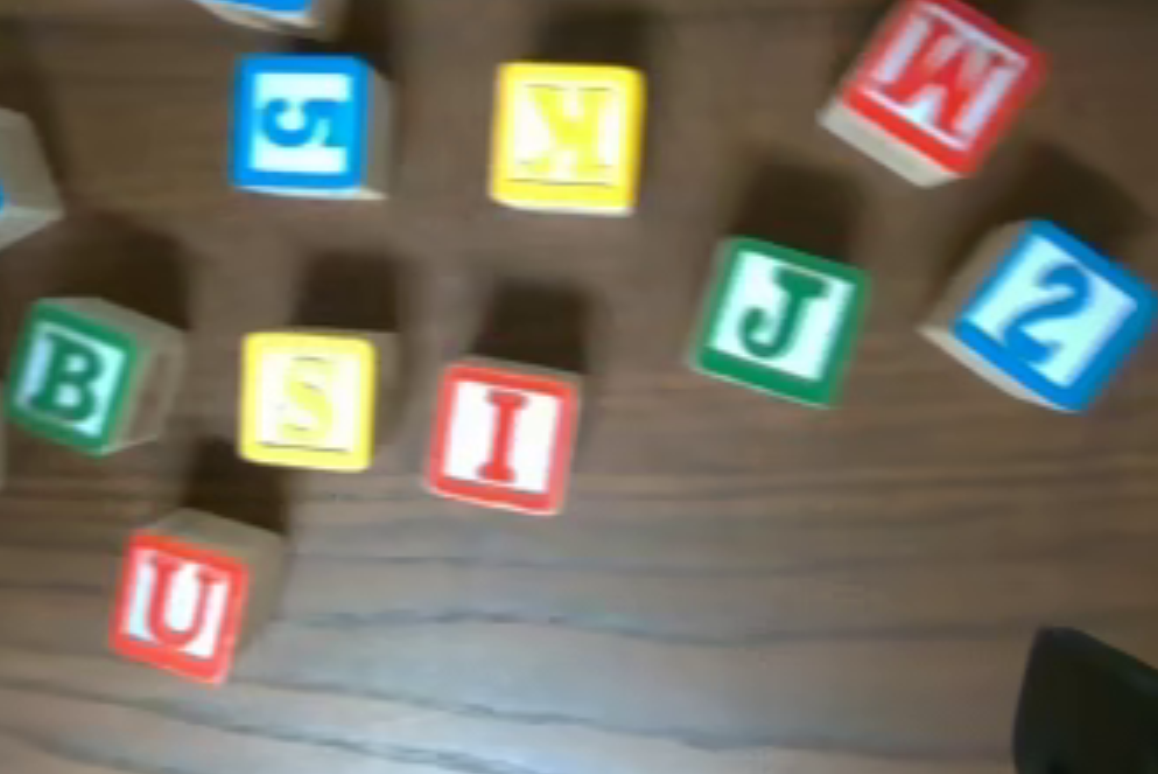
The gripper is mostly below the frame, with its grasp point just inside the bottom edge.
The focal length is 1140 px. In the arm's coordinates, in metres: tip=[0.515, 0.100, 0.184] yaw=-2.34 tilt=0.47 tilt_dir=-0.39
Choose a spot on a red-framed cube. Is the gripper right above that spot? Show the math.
Red-framed cube: pixel (502, 432)
Spot straight below the gripper: (563, 502)
Gap right in the image ≈ -0.013 m
Gap up in the image ≈ 0.015 m
Image right, in the arm's axes = (cos(yaw), sin(yaw)) = (cos(-2.34), sin(-2.34)) = (-0.696, -0.718)
Image up, in the arm's axes = (-sin(yaw), cos(yaw)) = (0.718, -0.696)
Move = gap right * image right + gap up * image up = -0.013 * (-0.696, -0.718) + 0.015 * (0.718, -0.696) = (0.020, -0.001) m
Goal = tip + move = (0.515, 0.100) + (0.020, -0.001) = (0.535, 0.099) m
Length of the move = sqrt(0.020^2 + (-0.001)^2) = 0.02002 m
Lined up (within 0.02 m)? 0.02002 >= 0.02, so no
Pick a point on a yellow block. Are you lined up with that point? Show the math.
Yellow block: pixel (572, 106)
Spot straight below the gripper: (563, 502)
Gap right in the image ≈ 0.002 m
Gap up in the image ≈ 0.086 m
Image right, in the arm's axes = (cos(yaw), sin(yaw)) = (cos(-2.34), sin(-2.34)) = (-0.696, -0.718)
Image up, in the arm's axes = (-sin(yaw), cos(yaw)) = (0.718, -0.696)
Move = gap right * image right + gap up * image up = 0.002 * (-0.696, -0.718) + 0.086 * (0.718, -0.696) = (0.060, -0.061) m
Goal = tip + move = (0.515, 0.100) + (0.060, -0.061) = (0.575, 0.039) m
Length of the move = sqrt(0.060^2 + (-0.061)^2) = 0.086 m
Lined up (within 0.02 m)? 0.086 >= 0.02, so no
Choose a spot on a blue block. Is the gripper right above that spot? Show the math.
Blue block: pixel (309, 99)
Spot straight below the gripper: (563, 502)
Gap right in the image ≈ -0.057 m
Gap up in the image ≈ 0.090 m
Image right, in the arm's axes = (cos(yaw), sin(yaw)) = (cos(-2.34), sin(-2.34)) = (-0.696, -0.718)
Image up, in the arm's axes = (-sin(yaw), cos(yaw)) = (0.718, -0.696)
Move = gap right * image right + gap up * image up = -0.057 * (-0.696, -0.718) + 0.090 * (0.718, -0.696) = (0.104, -0.022) m
Goal = tip + move = (0.515, 0.100) + (0.104, -0.022) = (0.619, 0.078) m
Length of the move = sqrt(0.104^2 + (-0.022)^2) = 0.106 m
Lined up (within 0.02 m)? 0.106 >= 0.02, so no
